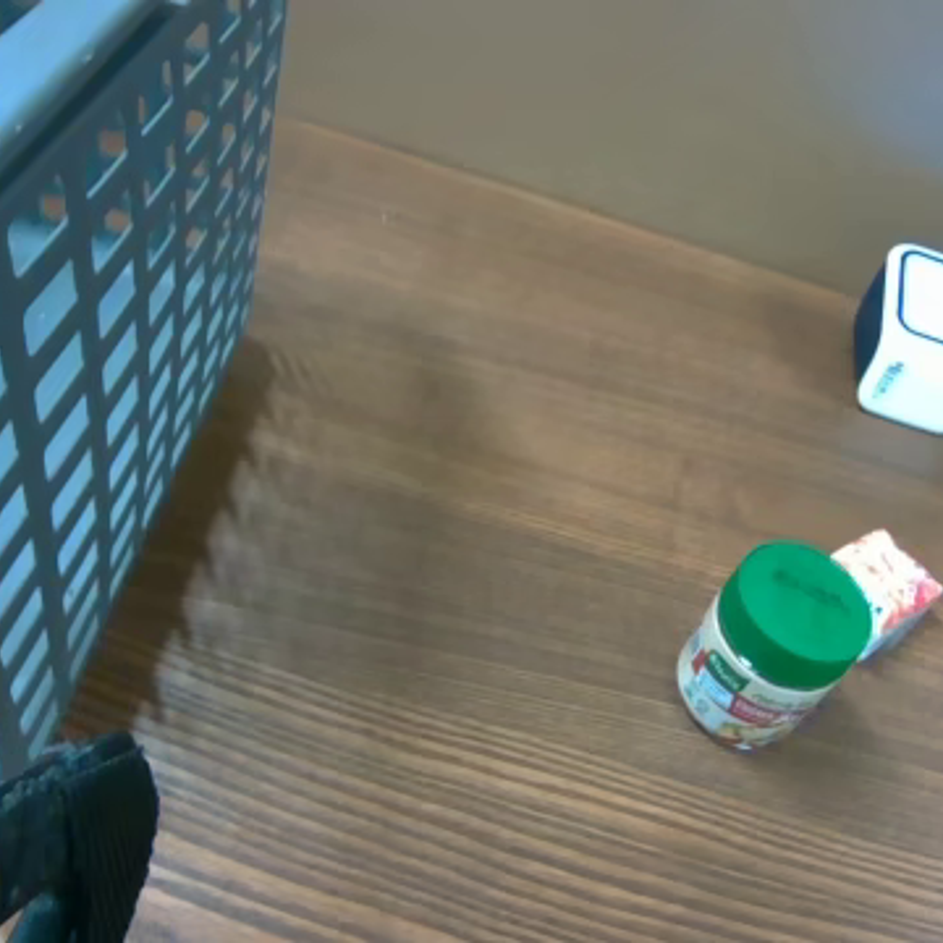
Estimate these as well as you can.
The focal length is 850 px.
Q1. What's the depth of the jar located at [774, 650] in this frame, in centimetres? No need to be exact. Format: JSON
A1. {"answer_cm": 36}

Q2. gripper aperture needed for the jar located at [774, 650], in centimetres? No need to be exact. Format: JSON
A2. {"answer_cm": 6}

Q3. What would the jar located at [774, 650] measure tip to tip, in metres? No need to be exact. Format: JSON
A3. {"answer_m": 0.10}

